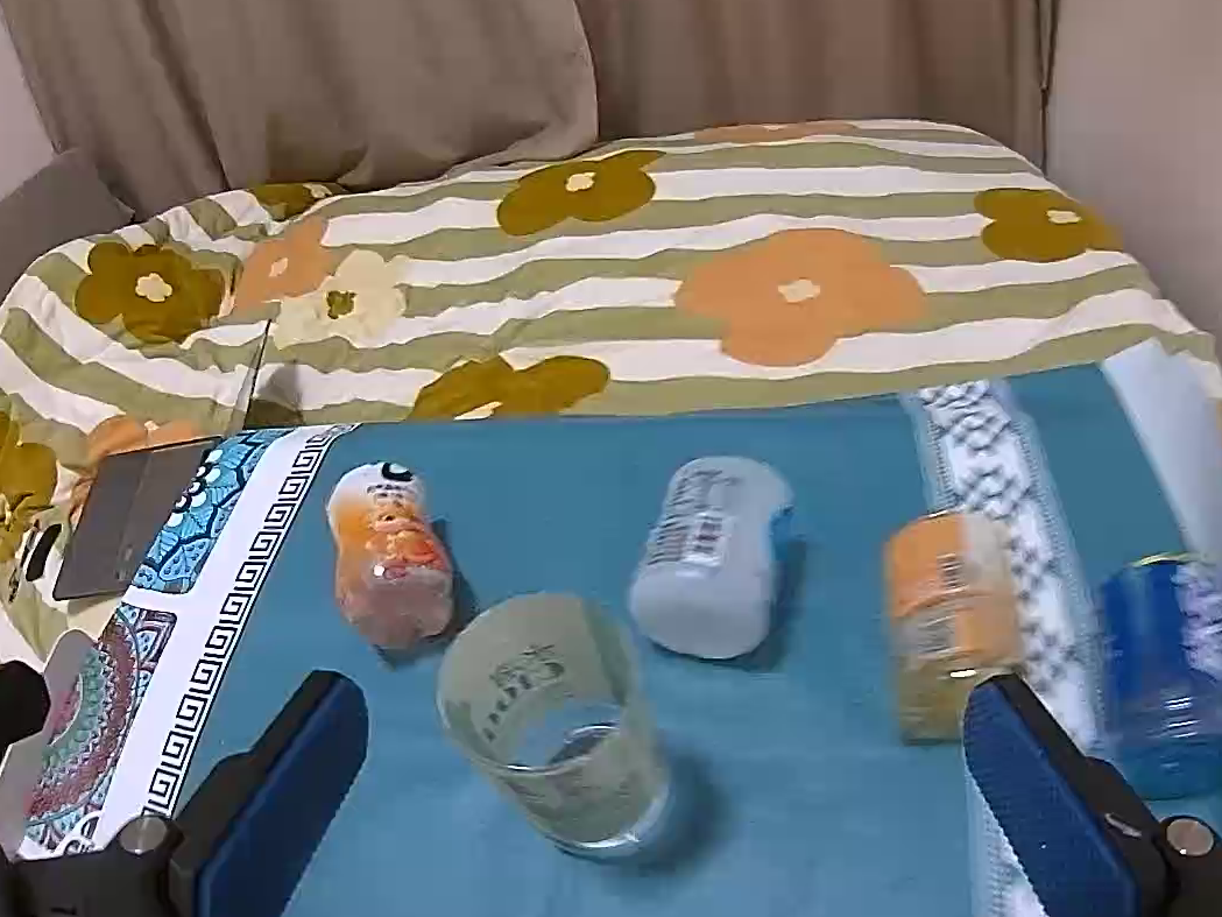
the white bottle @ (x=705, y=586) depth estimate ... 29cm
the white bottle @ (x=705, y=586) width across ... 6cm
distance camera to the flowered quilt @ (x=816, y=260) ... 87cm
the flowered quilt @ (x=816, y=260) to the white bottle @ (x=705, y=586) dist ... 69cm
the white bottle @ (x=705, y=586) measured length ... 9cm
